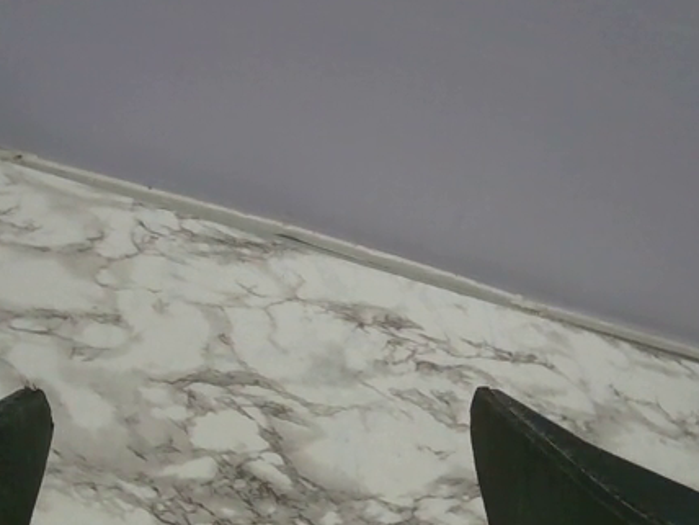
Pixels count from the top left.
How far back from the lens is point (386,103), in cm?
66.9 cm
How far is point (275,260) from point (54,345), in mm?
237 mm
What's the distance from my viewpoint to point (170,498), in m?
0.453 m
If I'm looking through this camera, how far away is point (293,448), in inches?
20.5 in
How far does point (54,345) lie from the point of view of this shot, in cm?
51.3 cm
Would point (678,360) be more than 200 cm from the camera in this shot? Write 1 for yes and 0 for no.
0
